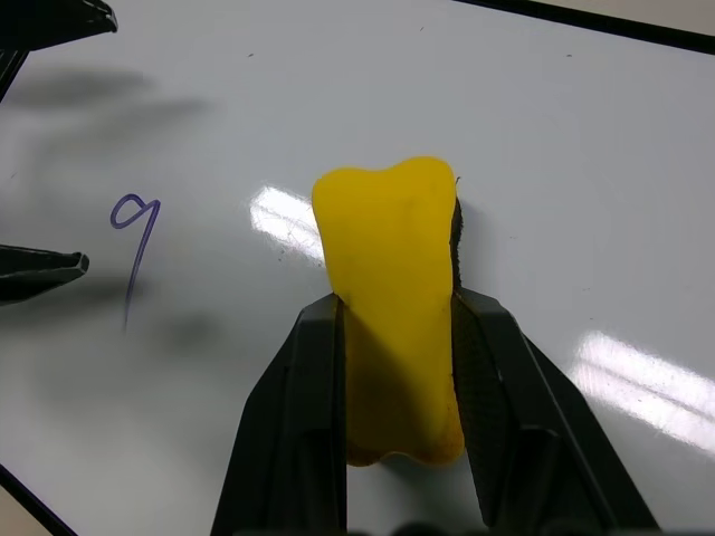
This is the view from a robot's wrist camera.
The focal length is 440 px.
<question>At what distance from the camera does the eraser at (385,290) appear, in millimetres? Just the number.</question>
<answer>96</answer>
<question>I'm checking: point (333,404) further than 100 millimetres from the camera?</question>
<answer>No</answer>
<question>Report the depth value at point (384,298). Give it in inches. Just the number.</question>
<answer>3.8</answer>
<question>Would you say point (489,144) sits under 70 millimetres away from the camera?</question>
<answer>No</answer>
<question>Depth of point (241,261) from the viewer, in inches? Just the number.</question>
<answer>5.9</answer>
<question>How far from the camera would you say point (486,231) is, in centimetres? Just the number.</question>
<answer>12.4</answer>
